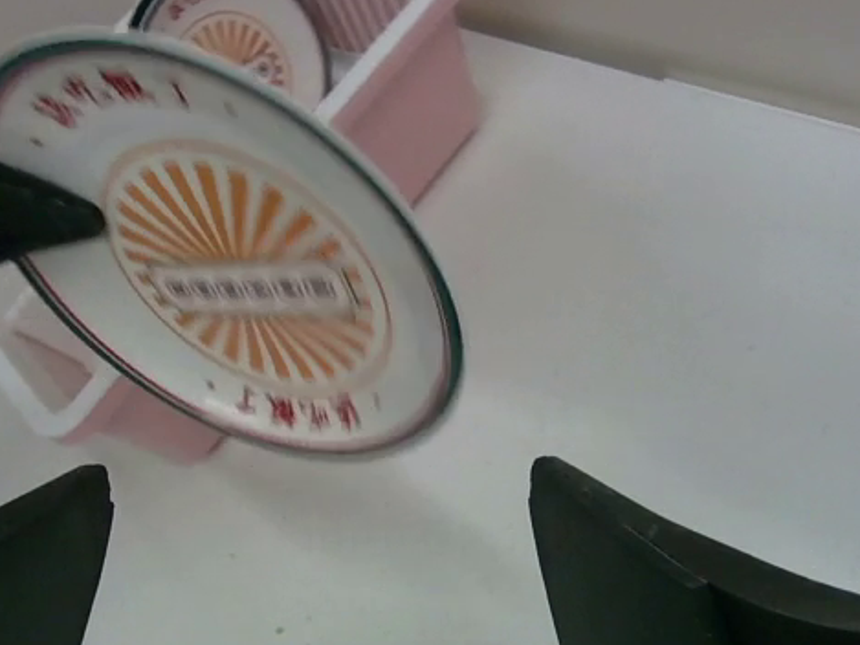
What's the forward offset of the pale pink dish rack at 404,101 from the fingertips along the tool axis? 398 mm.
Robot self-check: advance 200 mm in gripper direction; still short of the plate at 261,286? No.
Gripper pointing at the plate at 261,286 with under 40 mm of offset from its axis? No.
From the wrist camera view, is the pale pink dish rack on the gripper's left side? No.
